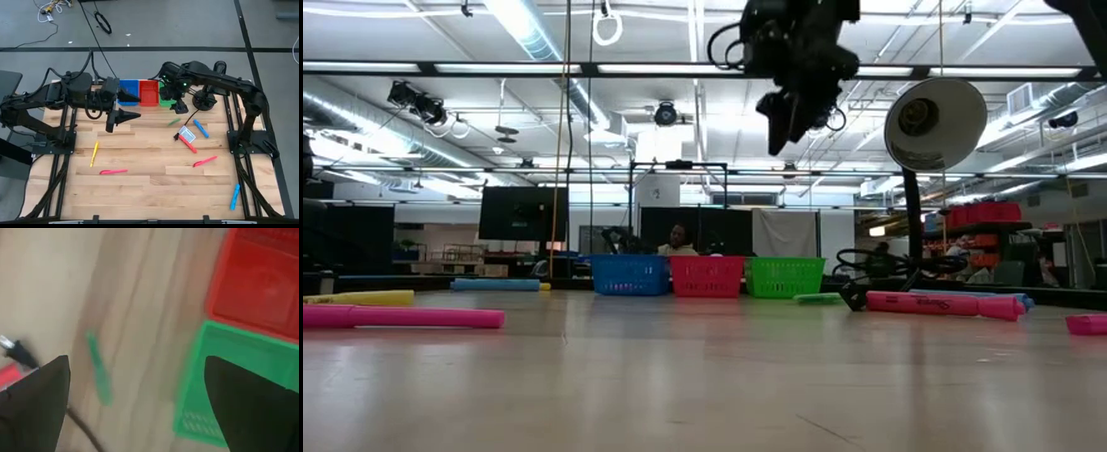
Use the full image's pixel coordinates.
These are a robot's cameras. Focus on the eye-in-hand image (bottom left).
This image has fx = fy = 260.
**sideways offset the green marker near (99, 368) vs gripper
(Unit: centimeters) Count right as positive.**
-2.8

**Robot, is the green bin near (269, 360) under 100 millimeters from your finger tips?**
no

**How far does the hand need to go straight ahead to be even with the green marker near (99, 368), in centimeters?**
16.7

